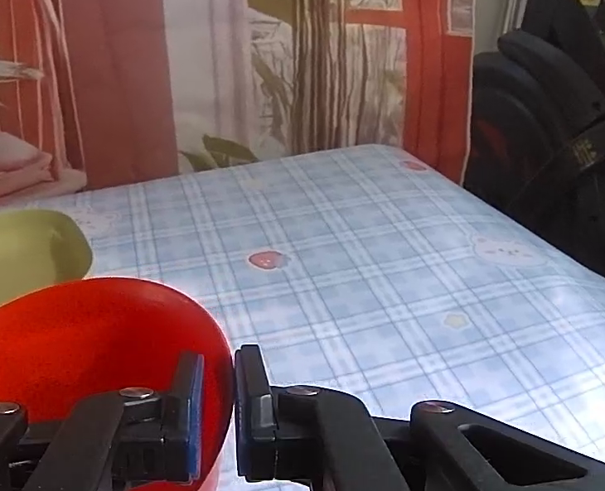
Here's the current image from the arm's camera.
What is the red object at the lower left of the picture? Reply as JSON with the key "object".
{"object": "bowl"}
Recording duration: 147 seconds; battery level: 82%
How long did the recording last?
The recording lasted 147 seconds.
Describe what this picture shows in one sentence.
A black gripper is at the edge of a red bowl, with a green container nearby on a blue and white checked surface and patterned fabric hanging behind.
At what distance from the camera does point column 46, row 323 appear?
roughly 18.7 cm
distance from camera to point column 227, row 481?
roughly 29.7 cm
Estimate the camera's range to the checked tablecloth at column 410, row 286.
roughly 44.1 cm
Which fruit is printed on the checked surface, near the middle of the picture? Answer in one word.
Strawberry
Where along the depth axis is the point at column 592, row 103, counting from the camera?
roughly 70.1 cm
